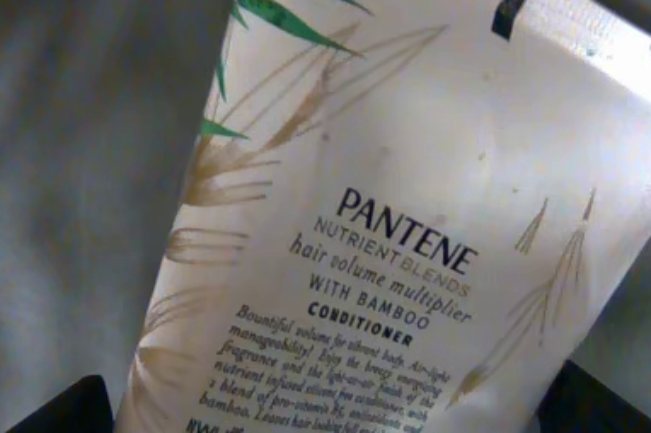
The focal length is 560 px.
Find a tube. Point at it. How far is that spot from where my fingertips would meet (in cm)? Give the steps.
Where the fingertips would meet: pixel (309, 405), depth ≈ 9.5 cm
Tube: pixel (459, 133), depth ≈ 7.4 cm
Forward = object depth − fingertip depth = 7.4 − 9.5 = -2.1 cm
Right of the fingertips ≈ 2.0 cm
Down from the fingertips ≈ -4.4 cm
Straight-line distance = √(forward² + right² + down²) = √((-2.1)² + 2.0² + (-4.4)²) = 5.3 cm
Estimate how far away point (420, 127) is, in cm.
7.3
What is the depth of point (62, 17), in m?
0.097
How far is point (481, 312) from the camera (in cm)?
7.9
